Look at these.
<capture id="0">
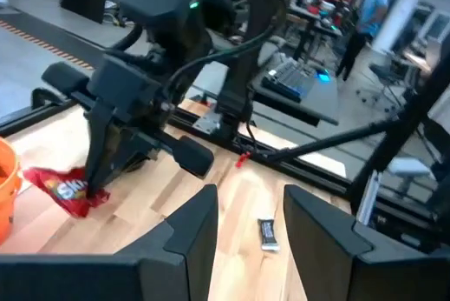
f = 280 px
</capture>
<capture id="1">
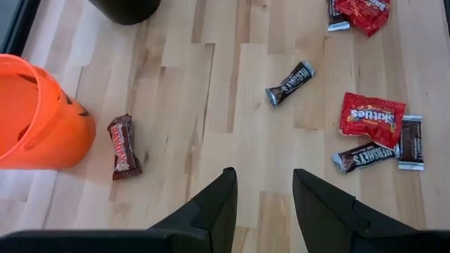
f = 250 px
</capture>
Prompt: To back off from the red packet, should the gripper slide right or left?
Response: left

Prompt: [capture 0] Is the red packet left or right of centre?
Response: left

